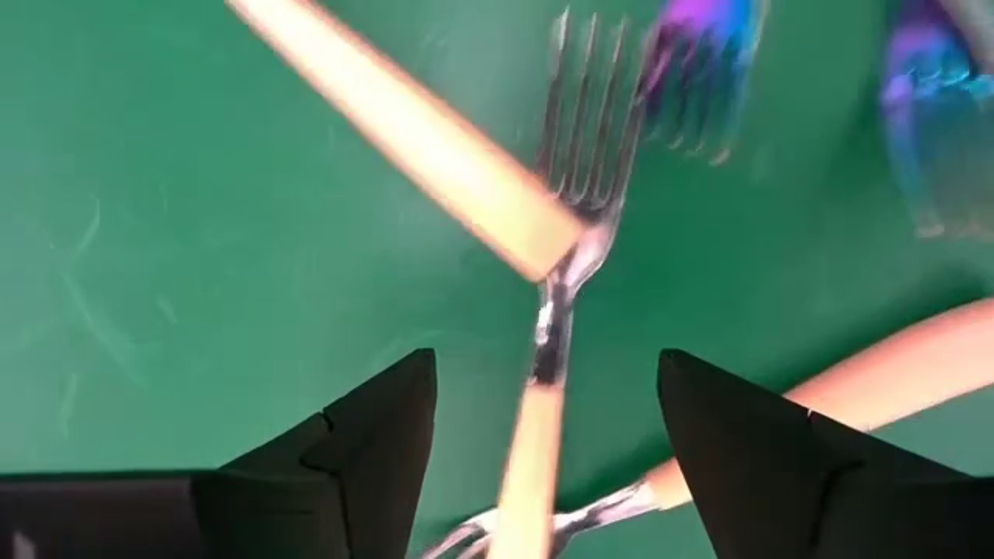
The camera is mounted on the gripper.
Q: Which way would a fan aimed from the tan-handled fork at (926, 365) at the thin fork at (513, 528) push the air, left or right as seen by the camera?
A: left
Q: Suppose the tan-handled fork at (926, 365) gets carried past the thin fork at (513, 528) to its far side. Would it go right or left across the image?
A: left
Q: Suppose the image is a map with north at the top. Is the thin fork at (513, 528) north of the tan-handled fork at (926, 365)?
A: no
